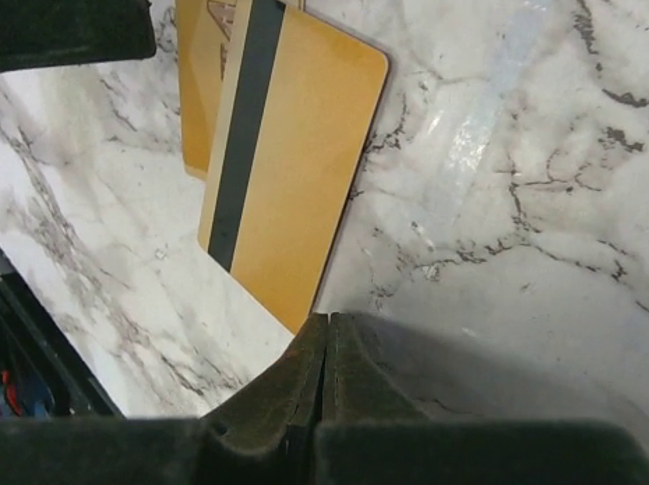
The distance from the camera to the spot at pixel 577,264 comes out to 10 centimetres.
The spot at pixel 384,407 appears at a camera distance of 8 centimetres.
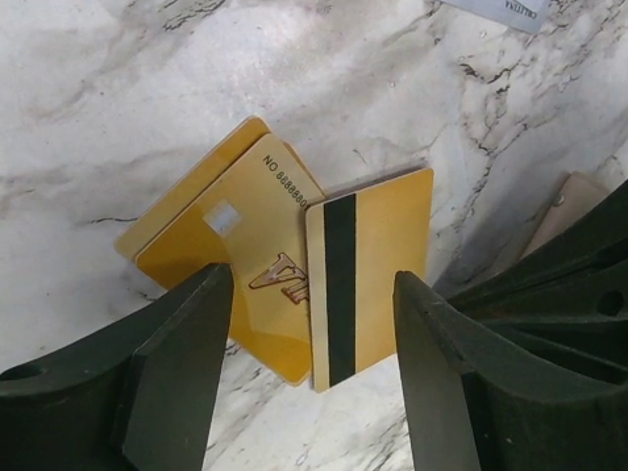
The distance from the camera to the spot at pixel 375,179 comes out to 18 centimetres.
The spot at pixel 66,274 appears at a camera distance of 14 centimetres.
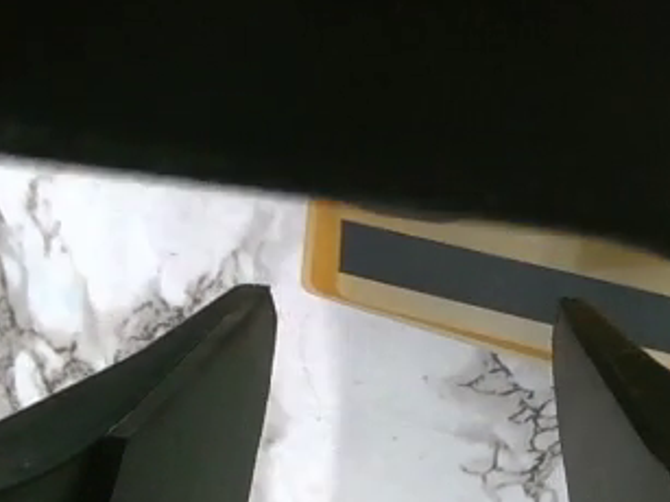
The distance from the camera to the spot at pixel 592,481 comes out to 11 centimetres.
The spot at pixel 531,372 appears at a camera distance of 18 centimetres.
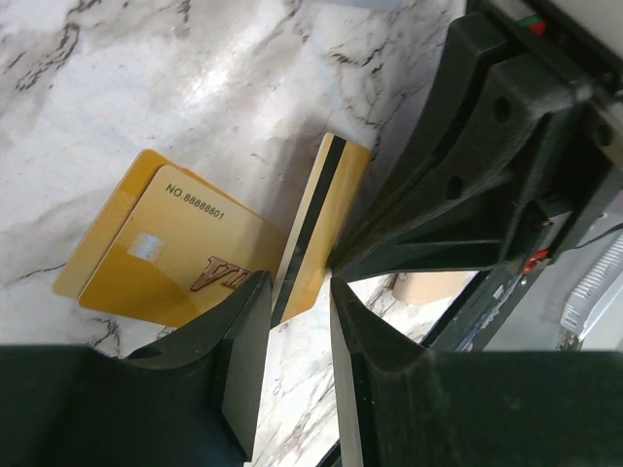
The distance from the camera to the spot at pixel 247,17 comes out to 12 centimetres.
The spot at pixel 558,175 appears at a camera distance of 14 centimetres.
